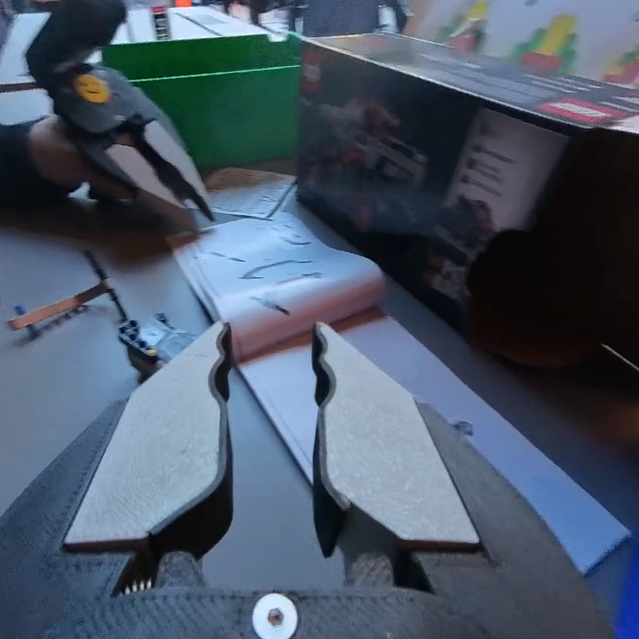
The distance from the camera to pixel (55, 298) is 294 millimetres.
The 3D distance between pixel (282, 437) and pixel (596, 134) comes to 216 millimetres.
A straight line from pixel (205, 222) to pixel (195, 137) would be 130 millimetres long.
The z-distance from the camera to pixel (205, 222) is 400 millimetres.
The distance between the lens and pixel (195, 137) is 459 millimetres.
